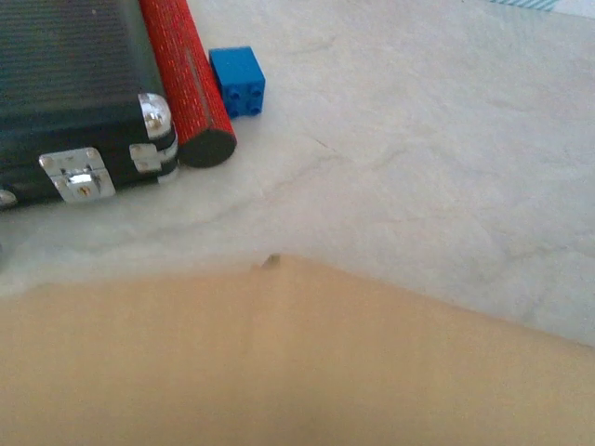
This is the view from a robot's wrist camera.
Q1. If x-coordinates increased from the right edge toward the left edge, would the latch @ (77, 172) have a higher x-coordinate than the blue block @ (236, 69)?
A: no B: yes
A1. B

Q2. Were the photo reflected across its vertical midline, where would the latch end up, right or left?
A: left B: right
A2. B

